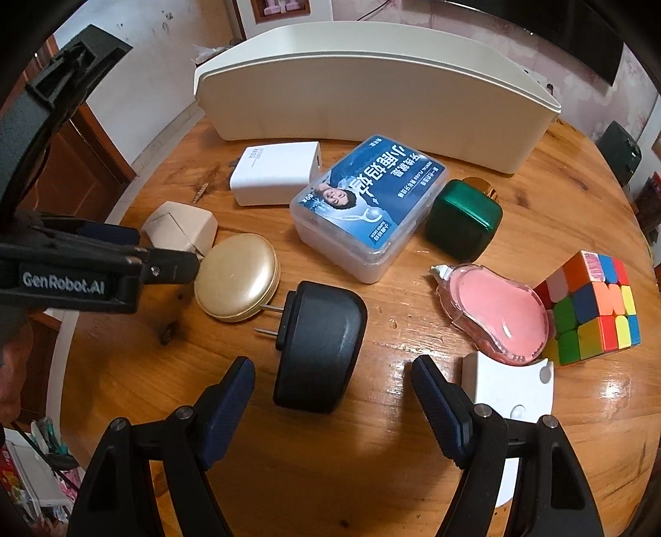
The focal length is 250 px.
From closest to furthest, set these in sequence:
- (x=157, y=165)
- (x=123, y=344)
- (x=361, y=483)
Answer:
(x=361, y=483) → (x=123, y=344) → (x=157, y=165)

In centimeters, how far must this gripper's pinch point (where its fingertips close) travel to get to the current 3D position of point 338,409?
2.5

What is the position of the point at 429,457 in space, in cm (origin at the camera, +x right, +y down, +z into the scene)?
(4.7, 8.2, 10.1)

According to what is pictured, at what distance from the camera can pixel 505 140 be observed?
132 mm

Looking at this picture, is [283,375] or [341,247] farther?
[341,247]

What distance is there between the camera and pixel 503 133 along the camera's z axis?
0.418 ft

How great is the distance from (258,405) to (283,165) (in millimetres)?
140

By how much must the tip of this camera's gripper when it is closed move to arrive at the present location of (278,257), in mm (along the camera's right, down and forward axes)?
(-34, -57, 19)

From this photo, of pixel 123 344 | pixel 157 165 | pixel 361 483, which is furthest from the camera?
pixel 157 165

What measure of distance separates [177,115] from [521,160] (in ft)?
7.742

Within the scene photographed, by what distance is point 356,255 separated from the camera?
11.8cm

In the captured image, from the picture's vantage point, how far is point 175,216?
0.141 metres

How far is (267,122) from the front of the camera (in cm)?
17.5

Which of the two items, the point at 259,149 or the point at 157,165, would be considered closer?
the point at 259,149

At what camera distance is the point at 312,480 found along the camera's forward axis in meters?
0.100

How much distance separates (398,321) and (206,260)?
0.367 feet

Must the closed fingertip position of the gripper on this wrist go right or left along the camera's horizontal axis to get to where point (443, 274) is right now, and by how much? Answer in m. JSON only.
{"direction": "right", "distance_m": 0.056}

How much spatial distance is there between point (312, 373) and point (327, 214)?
7.3 centimetres

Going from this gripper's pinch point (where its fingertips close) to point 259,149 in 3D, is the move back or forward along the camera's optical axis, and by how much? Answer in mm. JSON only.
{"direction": "forward", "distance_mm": 24}

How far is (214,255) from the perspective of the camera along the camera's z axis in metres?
0.134

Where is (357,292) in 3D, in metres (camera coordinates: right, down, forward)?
(0.013, 0.000, 0.136)

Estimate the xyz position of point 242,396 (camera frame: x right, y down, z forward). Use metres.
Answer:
(-0.037, 0.043, 0.093)

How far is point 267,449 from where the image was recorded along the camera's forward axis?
108mm

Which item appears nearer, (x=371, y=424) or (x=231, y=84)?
(x=371, y=424)

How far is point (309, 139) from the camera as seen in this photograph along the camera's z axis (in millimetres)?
192

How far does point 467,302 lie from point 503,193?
11.8 cm

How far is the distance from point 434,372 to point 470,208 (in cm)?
8.1
